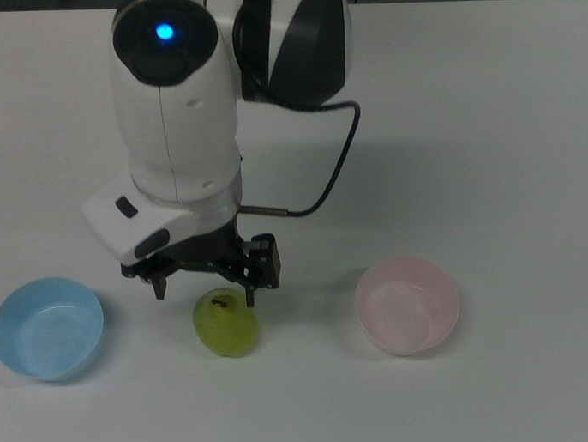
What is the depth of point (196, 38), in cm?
49.9
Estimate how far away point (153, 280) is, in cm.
75.5
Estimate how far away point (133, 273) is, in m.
0.744
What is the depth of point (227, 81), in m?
0.526
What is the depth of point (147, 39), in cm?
49.6
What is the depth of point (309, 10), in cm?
56.8
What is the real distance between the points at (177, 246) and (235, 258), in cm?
7.0
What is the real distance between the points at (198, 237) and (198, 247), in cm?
1.4
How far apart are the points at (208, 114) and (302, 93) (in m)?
0.102
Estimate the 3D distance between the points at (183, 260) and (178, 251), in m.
0.013
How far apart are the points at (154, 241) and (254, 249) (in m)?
0.126
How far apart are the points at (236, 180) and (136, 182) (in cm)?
7.7
